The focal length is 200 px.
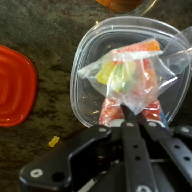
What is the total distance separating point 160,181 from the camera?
0.273 ft

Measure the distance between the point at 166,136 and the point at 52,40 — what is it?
0.261 m

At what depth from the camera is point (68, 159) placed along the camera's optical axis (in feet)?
0.310

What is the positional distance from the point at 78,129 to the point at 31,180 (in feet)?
1.053

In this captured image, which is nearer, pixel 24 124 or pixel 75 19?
pixel 75 19

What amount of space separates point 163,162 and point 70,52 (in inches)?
10.49

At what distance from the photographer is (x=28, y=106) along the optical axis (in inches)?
14.16

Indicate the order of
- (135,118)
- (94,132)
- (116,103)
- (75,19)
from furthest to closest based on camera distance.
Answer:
1. (75,19)
2. (116,103)
3. (135,118)
4. (94,132)

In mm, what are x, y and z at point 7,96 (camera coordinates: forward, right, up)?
(351, -160, -1)

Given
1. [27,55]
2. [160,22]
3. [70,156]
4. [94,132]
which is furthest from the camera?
[27,55]

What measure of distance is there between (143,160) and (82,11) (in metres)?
0.269

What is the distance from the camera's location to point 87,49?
0.233 meters

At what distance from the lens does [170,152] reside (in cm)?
9.4

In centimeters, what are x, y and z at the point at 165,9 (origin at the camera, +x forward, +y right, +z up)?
(30.2, 10.6, 13.3)

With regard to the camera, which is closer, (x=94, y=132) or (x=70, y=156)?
(x=70, y=156)

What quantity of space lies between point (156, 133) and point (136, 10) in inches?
9.60

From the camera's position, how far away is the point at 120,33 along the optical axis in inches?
9.02

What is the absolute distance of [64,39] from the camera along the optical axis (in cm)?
31.9

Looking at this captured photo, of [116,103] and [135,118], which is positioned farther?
[116,103]

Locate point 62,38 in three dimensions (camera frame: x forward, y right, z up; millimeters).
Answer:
(318, -55, 94)

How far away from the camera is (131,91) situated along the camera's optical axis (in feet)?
0.537

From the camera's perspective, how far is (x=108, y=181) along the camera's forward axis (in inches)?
3.29

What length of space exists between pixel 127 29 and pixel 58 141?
0.278 meters
